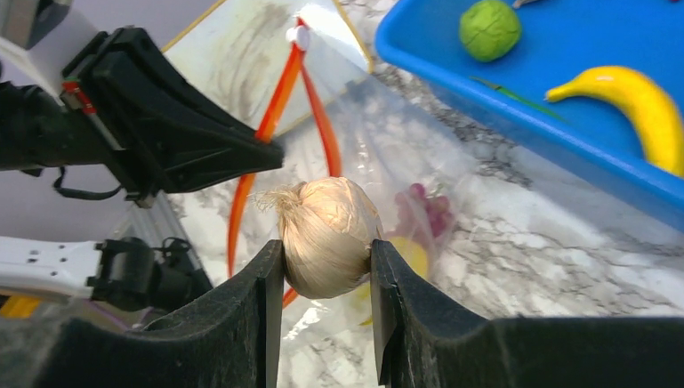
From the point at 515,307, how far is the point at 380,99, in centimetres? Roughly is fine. 34
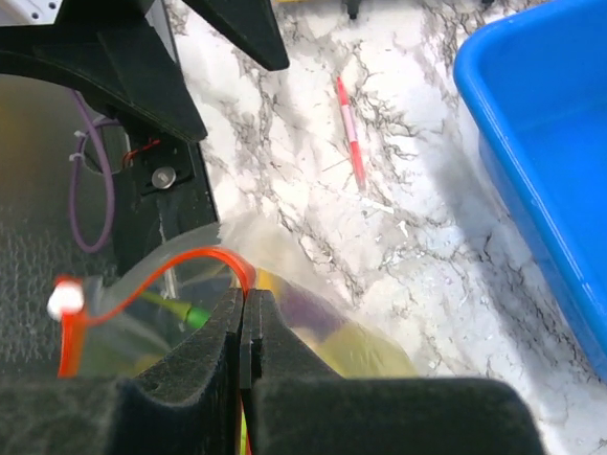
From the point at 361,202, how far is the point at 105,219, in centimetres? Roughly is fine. 30
